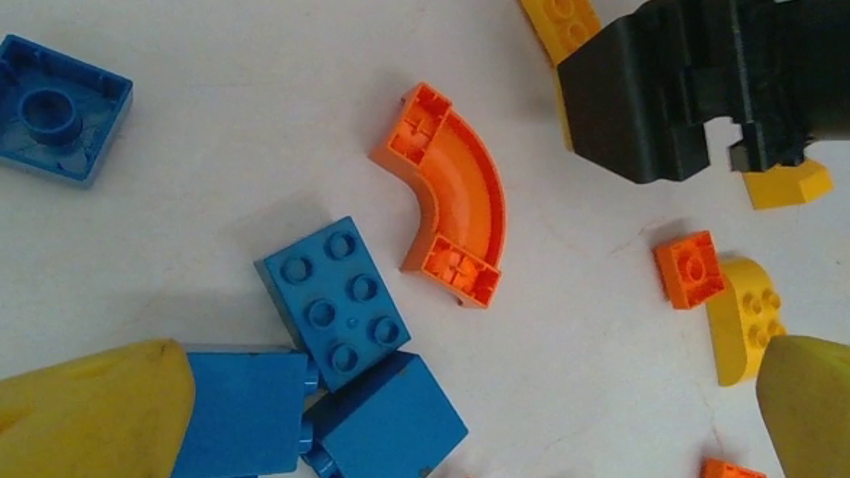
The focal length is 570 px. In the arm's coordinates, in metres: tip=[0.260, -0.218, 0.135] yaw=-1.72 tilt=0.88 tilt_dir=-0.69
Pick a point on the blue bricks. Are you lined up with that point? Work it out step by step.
Blue bricks: pixel (336, 294)
Where the gripper would land if it went straight down: (305, 343)
Offset right in the picture ≈ 0.010 m
Offset up in the picture ≈ 0.016 m
Picture right, in the arm's axes = (cos(yaw), sin(yaw)) = (cos(-1.72), sin(-1.72)) = (-0.149, -0.989)
Picture up, in the arm's axes = (-sin(yaw), cos(yaw)) = (0.989, -0.149)
Move = offset right × picture right + offset up × picture up = 0.010 × (-0.149, -0.989) + 0.016 × (0.989, -0.149) = (0.014, -0.012) m
Target = tip + move = (0.260, -0.218) + (0.014, -0.012) = (0.274, -0.230) m
Length of the move = √(0.014² + (-0.012)²) = 0.018 m
Lined up (within 0.02 m)? 0.018 < 0.02, so yes
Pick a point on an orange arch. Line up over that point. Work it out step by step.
Orange arch: pixel (452, 197)
Where the gripper would land if it went straight down: (305, 343)
Offset right in the picture ≈ 0.057 m
Offset up in the picture ≈ 0.053 m
Picture right, in the arm's axes = (cos(yaw), sin(yaw)) = (cos(-1.72), sin(-1.72)) = (-0.149, -0.989)
Picture up, in the arm's axes = (-sin(yaw), cos(yaw)) = (0.989, -0.149)
Move = offset right × picture right + offset up × picture up = 0.057 × (-0.149, -0.989) + 0.053 × (0.989, -0.149) = (0.044, -0.064) m
Target = tip + move = (0.260, -0.218) + (0.044, -0.064) = (0.304, -0.282) m
Length of the move = √(0.044² + (-0.064)²) = 0.078 m
Lined up to begin with (within 0.02 m)? 0.078 ≥ 0.02, so no
